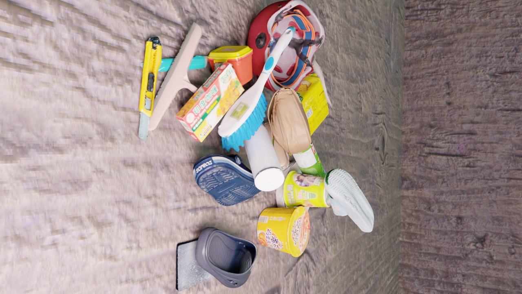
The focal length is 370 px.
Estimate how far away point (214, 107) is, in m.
0.76
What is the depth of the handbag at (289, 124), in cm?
91.9
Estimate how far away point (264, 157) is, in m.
0.85
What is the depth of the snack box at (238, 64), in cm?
85.4
